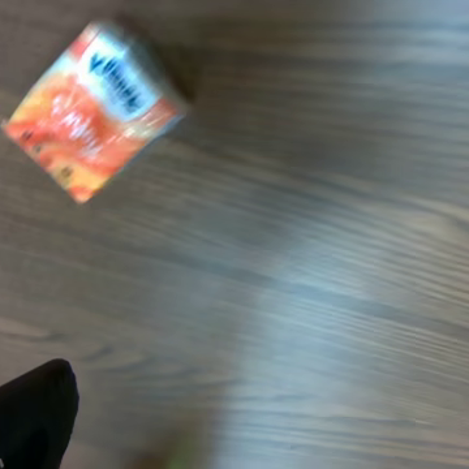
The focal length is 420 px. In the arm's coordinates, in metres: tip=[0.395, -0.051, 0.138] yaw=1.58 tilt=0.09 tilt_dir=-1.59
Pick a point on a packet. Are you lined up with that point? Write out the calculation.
Packet: at (100, 104)
Where the gripper would land: (316, 178)
Offset right in the picture ≈ -0.099 m
Offset up in the picture ≈ 0.041 m
Picture right, in the arm's axes = (cos(yaw), sin(yaw)) = (cos(1.58), sin(1.58)) = (-0.009, 1.000)
Picture up, in the arm's axes = (-sin(yaw), cos(yaw)) = (-1.000, -0.009)
Move = offset right × picture right + offset up × picture up = -0.099 × (-0.009, 1.000) + 0.041 × (-1.000, -0.009) = (-0.040, -0.099) m
Goal = tip + move = (0.395, -0.051) + (-0.040, -0.099) = (0.355, -0.150) m
Distance to move = √((-0.040)² + (-0.099)²) = 0.107 m
Lined up (within 0.02 m)? 0.107 ≥ 0.02, so no
